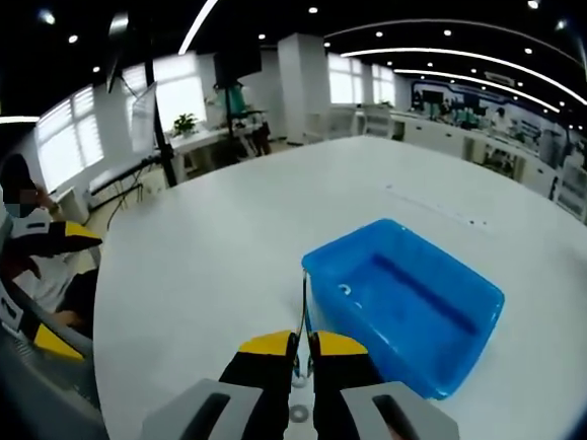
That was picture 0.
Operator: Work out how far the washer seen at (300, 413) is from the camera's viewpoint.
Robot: 112 millimetres
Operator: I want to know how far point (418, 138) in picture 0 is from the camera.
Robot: 2099 millimetres
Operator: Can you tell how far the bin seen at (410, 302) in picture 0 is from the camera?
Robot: 184 millimetres
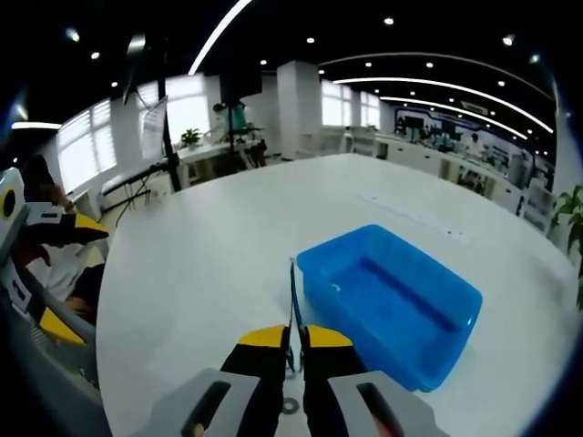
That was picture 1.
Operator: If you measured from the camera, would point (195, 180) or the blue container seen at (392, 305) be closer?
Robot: the blue container seen at (392, 305)
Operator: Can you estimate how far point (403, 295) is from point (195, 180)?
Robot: 3756 millimetres
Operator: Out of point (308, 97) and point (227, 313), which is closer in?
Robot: point (227, 313)
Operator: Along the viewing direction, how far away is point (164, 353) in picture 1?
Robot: 133 millimetres
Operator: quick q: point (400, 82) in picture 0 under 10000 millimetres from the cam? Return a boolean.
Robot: true
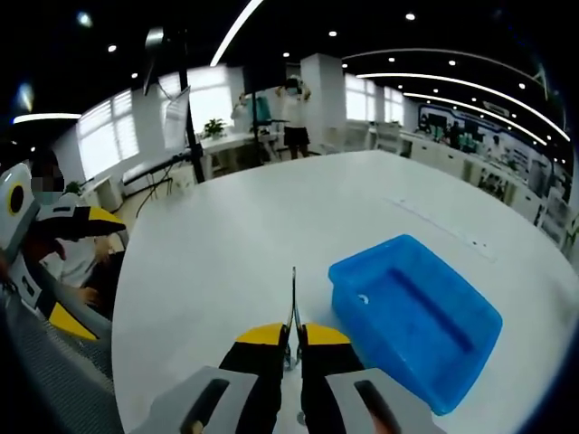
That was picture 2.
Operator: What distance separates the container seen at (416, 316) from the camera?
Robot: 161 millimetres
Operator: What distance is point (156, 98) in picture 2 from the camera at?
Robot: 2456 millimetres
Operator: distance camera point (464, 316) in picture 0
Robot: 147 millimetres
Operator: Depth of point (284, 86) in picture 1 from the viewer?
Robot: 3233 millimetres
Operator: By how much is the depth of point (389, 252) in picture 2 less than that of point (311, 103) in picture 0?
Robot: 3524 millimetres
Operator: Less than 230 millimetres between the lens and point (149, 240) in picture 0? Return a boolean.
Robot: false
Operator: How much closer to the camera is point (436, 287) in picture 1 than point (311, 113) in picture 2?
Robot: 3401 millimetres
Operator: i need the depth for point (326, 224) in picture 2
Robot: 326 millimetres
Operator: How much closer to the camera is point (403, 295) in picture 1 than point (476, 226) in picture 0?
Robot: 92 millimetres
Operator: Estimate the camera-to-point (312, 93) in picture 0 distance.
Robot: 3633 millimetres
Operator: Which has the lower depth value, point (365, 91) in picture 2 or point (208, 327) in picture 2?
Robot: point (208, 327) in picture 2
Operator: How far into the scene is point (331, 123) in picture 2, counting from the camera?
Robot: 3590 millimetres
